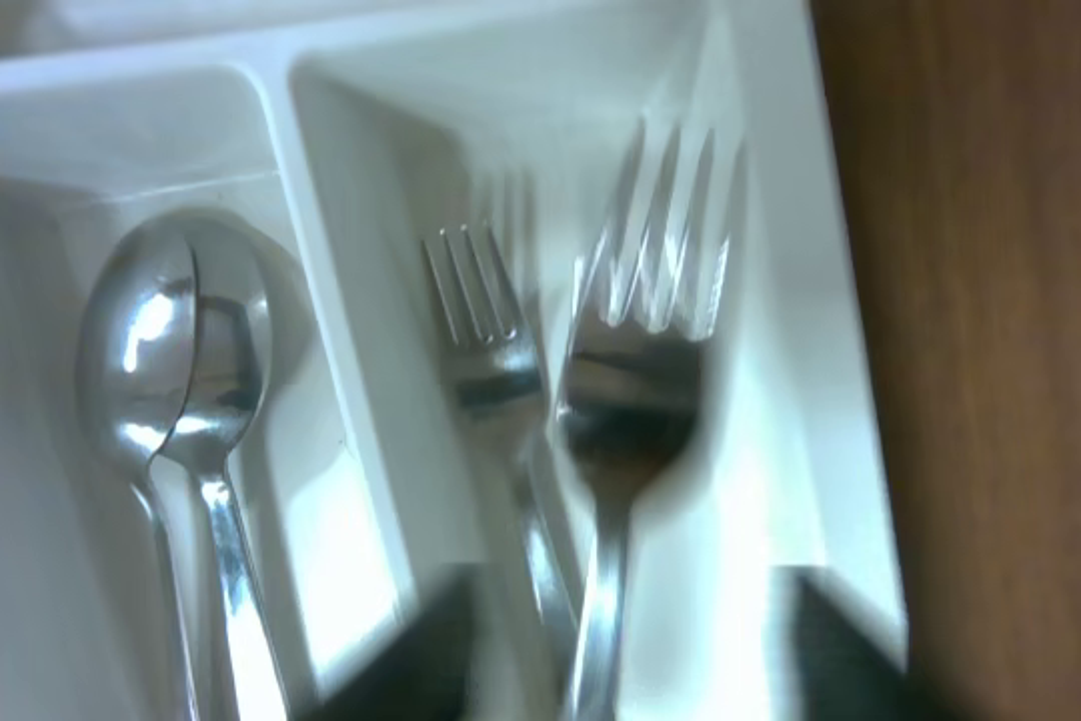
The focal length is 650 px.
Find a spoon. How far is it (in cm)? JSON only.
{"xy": [235, 327], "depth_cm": 17.4}
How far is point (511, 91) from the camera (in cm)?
16.5
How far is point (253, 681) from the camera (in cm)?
18.7
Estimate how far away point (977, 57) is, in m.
0.22
